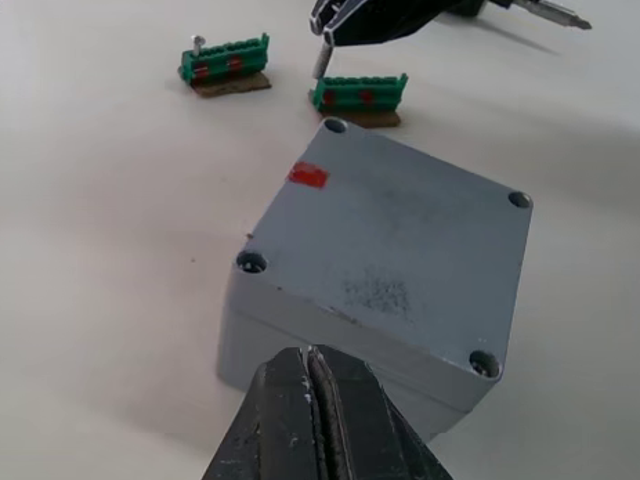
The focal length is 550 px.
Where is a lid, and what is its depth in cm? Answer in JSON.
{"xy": [397, 241], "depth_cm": 14.3}
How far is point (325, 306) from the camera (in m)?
0.127
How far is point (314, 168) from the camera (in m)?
0.155
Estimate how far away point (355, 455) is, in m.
0.064
